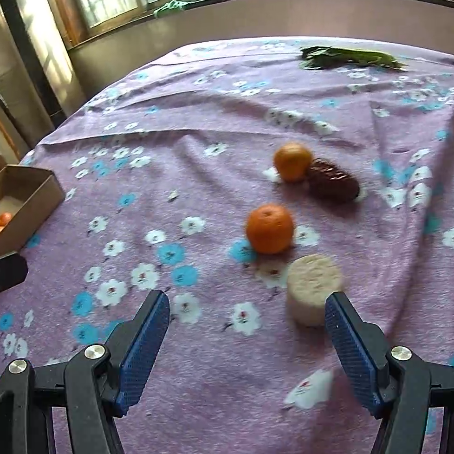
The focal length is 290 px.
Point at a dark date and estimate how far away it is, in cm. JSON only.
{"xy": [333, 181], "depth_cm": 20.4}
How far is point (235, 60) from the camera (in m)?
0.513
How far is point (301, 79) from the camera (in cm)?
39.1
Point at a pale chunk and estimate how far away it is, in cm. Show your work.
Position in the image: (313, 288)
Opposite edges: (286, 291), (344, 289)
Apparent size = sqrt((344 - 286)^2 + (291 - 289)^2) = 58 px
Real size: about 3.0 cm
Distance = focal length * real size / apparent size = 290 * 3.0 / 58 = 15.0 cm
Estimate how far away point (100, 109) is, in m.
0.478
